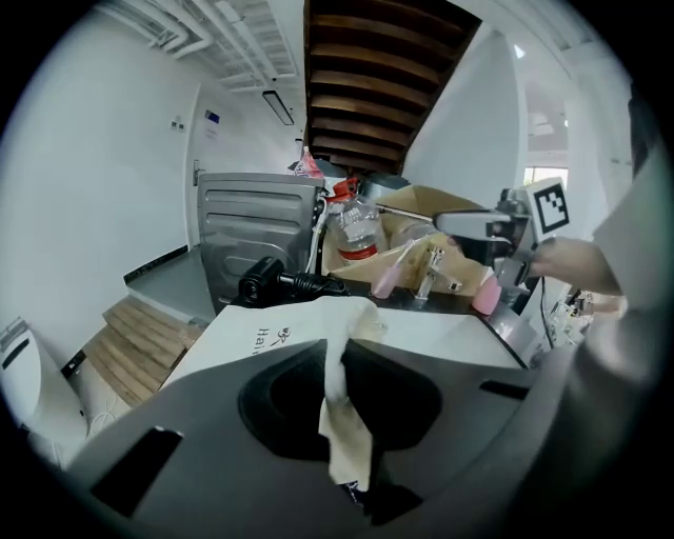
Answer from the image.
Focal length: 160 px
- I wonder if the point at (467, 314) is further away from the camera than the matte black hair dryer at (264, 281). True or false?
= True.
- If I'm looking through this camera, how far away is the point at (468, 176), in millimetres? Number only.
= 912
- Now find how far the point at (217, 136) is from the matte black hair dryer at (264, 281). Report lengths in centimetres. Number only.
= 254.1
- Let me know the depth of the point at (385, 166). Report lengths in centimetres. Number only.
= 201.2
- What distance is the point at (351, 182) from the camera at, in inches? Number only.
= 25.9
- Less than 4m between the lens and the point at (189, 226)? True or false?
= True.
